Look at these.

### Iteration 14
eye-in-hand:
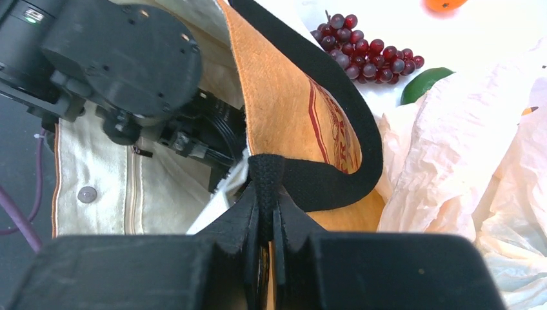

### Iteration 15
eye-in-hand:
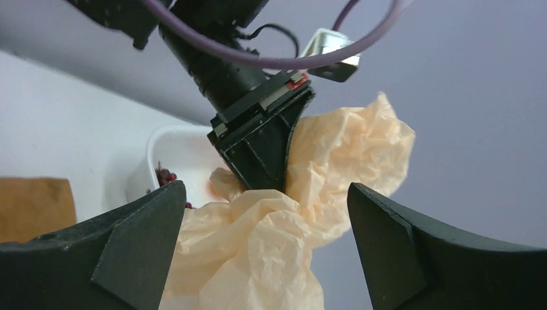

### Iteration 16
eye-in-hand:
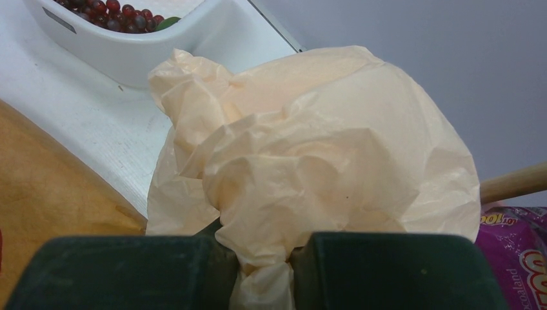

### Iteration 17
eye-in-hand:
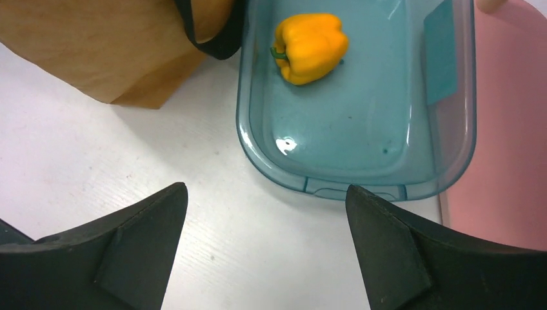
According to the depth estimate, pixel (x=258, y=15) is 31.3 centimetres from the camera.
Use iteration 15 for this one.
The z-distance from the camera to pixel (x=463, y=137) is 59.4 centimetres.
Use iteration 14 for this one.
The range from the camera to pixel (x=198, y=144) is 21.9 centimetres.
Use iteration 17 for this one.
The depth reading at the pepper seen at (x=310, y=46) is 31.6 centimetres.
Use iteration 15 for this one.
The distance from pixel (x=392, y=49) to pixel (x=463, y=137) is 30.5 centimetres.
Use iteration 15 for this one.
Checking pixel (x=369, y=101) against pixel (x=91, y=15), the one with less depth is pixel (x=91, y=15).
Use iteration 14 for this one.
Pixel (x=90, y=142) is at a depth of 27.7 centimetres.
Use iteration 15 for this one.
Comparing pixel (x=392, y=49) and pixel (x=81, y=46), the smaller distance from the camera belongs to pixel (x=81, y=46).
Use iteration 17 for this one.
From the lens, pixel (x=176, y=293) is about 33.4 centimetres away.
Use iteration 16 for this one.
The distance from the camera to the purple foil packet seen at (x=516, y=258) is 26.3 centimetres.
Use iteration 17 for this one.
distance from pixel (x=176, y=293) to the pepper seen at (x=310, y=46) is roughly 32.9 centimetres
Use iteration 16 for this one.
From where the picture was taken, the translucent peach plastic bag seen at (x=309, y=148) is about 7.2 centimetres away.
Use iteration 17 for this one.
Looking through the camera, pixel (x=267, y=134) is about 36.3 centimetres away.
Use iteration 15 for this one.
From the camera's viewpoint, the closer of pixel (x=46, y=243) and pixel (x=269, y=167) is pixel (x=46, y=243).
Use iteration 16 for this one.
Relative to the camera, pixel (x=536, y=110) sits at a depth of 42.9 centimetres.
